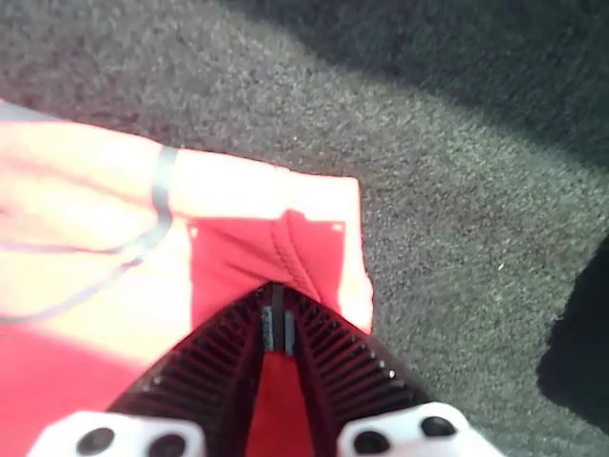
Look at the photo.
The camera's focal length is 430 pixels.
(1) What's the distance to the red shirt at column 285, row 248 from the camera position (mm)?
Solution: About 115 mm from the camera.
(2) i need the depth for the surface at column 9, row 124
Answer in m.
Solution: Around 0.107 m.
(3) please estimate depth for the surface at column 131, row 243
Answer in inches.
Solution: Close to 4.6 in.
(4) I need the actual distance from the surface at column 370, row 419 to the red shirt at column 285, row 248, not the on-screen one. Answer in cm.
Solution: About 5.0 cm.
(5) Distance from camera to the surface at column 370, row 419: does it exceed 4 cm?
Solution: yes
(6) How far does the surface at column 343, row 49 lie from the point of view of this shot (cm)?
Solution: Somewhere near 10.9 cm.
